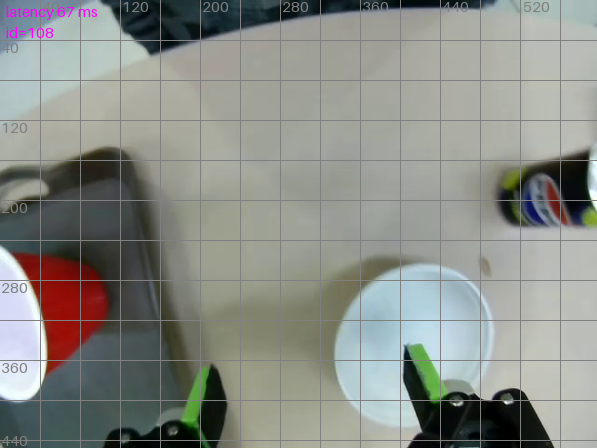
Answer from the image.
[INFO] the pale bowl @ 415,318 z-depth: 10 inches.
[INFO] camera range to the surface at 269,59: 10 inches.
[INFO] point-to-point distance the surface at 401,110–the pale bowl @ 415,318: 7 inches.
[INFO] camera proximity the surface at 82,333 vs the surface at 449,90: The surface at 82,333.
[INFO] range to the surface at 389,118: 10 inches.
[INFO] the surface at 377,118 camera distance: 10 inches.
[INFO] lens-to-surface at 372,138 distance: 10 inches.
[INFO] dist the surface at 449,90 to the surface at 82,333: 14 inches.
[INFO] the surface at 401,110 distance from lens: 10 inches.
